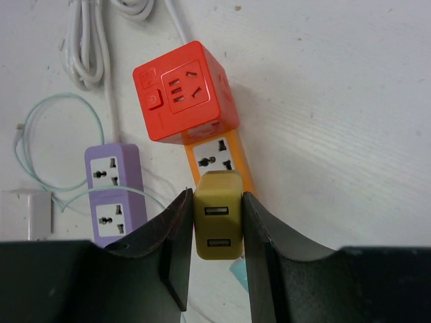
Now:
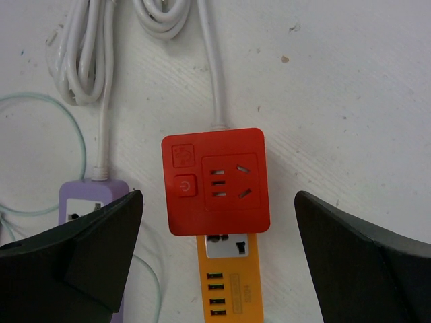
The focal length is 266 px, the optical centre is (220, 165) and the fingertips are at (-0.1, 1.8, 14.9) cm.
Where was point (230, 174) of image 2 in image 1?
[183, 81]
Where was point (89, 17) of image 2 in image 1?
[83, 20]
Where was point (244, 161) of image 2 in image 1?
[191, 68]
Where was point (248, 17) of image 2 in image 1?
out of view
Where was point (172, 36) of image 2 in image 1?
[145, 17]
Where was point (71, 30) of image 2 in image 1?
[71, 31]
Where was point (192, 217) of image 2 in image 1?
[162, 122]
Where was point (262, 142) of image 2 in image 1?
[201, 51]
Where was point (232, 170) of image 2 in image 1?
[184, 77]
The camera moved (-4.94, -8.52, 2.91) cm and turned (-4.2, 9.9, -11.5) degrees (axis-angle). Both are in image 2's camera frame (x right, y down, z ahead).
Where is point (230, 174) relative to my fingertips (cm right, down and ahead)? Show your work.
Same point in image 1: (183, 81)
Lens distortion: small
With the camera's turn undone = (183, 81) rotated by (4.2, -9.9, 11.5) degrees = (154, 45)
Disparity in y = 45 - 174 = -129 px
Pixels from centre = 45 - 165 = -120 px
Depth = (focal length × move down - pixels from centre × move ahead) / disparity = (266 × (-8.52) - (-120) × 2.91) / (-129) = (-2266.32 - (-349.2)) / (-129) = -1917.12 / (-129) = 14.9 cm
Right of the camera = (x - centre x) × depth / focal length = (230 - 220) × 14.9 / 266 = 0.6 cm
Down from the camera = (y - centre y) × depth / focal length = (174 - 165) × 14.9 / 266 = 0.5 cm
Offset = (right, down, depth) - fingertips = (0.6, 0.5, 14.9) - (-0.1, 1.8, 14.9) = (0.7, -1.3, 0.0) cm
Would closing now pinch that exact spot? maybe
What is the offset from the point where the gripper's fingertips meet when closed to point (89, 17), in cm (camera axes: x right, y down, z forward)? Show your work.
Same point in image 1: (83, 20)
Lens distortion: small
With the camera's turn undone = (83, 20) rotated by (4.2, -9.9, 11.5) degrees = (50, -58)
Disparity in y = -58 - 17 = -75 px
Pixels from centre = -58 - 165 = -223 px
Depth = (focal length × move down - pixels from centre × move ahead) / disparity = (266 × (-8.52) - (-223) × 2.91) / (-75) = (-2266.32 - (-648.93)) / (-75) = -1617.39 / (-75) = 21.6 cm
Right of the camera ≈ -10.9 cm
Down from the camera ≈ -12.2 cm
Offset = (right, down, depth) - fingertips = (-10.9, -12.2, 21.6) - (-0.1, 1.8, 14.9) = (-10.8, -14.0, 6.7) cm
Would closing now pinch that exact spot? no
